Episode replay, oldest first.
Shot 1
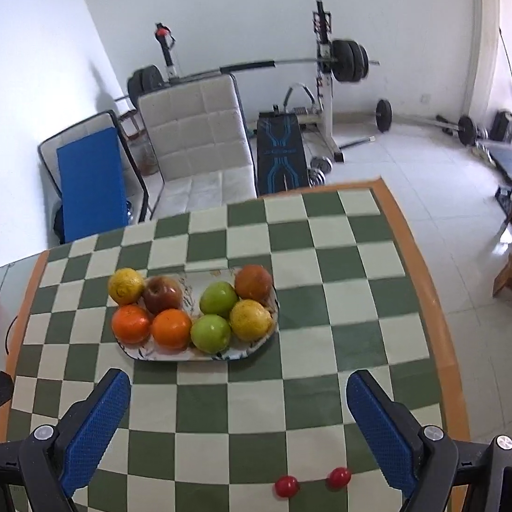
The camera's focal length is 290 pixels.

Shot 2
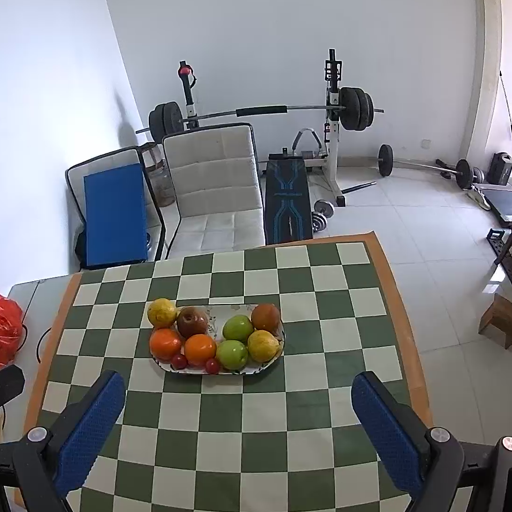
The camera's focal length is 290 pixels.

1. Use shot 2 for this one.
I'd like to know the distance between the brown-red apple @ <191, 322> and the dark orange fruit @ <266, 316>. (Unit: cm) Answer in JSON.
{"answer_cm": 14}
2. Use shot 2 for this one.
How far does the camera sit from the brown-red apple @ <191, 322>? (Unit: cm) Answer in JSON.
{"answer_cm": 55}
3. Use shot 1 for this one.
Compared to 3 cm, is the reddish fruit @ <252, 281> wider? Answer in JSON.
{"answer": true}
